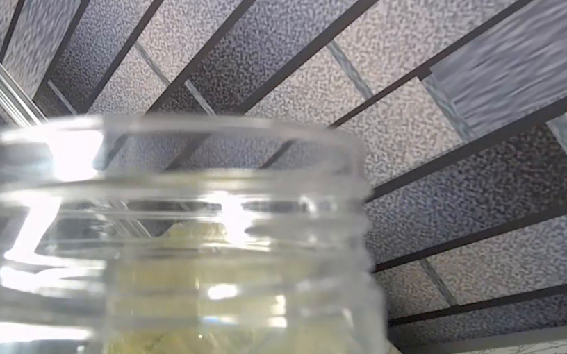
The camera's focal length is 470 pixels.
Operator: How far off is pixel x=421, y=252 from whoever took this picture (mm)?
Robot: ~640 millimeters
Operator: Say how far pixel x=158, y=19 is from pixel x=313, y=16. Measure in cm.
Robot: ~20.9 centimeters
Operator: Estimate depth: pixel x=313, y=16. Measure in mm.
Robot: ~548 millimeters
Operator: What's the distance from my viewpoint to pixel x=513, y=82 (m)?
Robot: ~0.514 meters
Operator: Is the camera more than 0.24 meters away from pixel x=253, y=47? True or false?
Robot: True
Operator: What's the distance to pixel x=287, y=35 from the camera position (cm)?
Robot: ~56.9 centimeters
